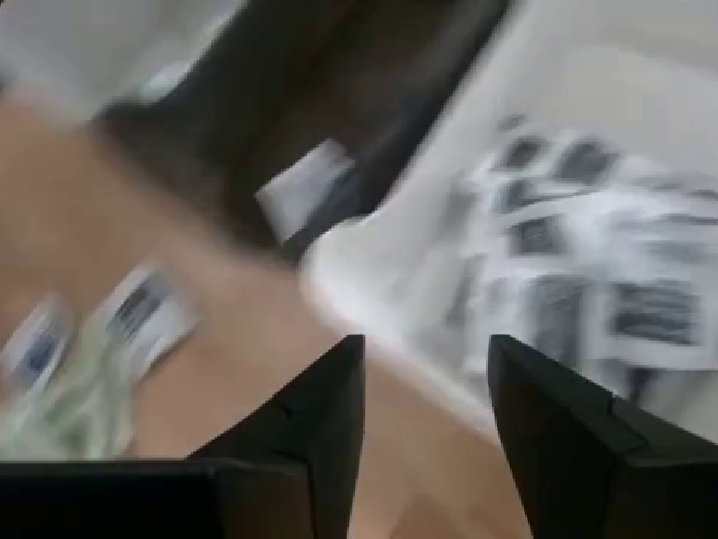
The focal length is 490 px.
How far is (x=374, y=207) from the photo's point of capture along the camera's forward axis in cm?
19.0

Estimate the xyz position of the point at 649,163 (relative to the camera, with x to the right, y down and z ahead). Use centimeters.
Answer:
(12.6, -4.6, 20.2)

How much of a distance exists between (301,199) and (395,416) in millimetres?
126

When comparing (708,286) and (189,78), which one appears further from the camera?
(189,78)

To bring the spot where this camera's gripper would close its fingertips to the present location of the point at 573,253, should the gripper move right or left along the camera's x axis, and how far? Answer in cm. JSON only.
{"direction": "right", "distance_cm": 6.6}

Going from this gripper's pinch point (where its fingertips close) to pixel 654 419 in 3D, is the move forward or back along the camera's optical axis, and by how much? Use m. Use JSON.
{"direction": "back", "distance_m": 0.044}

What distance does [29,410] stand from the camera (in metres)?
0.299

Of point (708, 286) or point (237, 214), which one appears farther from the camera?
point (237, 214)

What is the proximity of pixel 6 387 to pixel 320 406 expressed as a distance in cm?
33.2

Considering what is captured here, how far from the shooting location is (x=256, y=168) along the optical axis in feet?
0.966

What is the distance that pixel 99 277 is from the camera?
1.042 feet

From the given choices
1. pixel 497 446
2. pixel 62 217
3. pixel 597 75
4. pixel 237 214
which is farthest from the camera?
pixel 62 217

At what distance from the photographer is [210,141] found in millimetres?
286

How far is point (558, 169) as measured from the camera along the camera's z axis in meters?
0.210

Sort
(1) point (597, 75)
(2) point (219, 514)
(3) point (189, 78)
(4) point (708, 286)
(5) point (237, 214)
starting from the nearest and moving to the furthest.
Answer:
1. (2) point (219, 514)
2. (4) point (708, 286)
3. (1) point (597, 75)
4. (3) point (189, 78)
5. (5) point (237, 214)

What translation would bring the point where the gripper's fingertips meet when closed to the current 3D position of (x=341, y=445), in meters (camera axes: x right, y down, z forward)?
(-0.020, 0.010, -0.031)

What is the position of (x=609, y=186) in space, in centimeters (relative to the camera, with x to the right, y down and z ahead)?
(10.3, -3.4, 19.2)

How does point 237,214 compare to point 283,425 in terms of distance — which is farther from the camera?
point 237,214

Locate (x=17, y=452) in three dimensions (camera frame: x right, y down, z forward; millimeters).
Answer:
(-196, 105, 288)

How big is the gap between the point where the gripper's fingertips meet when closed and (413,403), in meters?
0.122

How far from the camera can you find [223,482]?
0.036 meters

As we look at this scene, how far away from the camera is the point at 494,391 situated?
97 mm

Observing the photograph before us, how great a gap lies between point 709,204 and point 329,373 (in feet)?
0.584

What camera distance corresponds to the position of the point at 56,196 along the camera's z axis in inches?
14.08

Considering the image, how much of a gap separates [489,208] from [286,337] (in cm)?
12.3

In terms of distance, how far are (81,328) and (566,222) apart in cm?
28.7

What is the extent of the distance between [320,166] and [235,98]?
0.069 meters
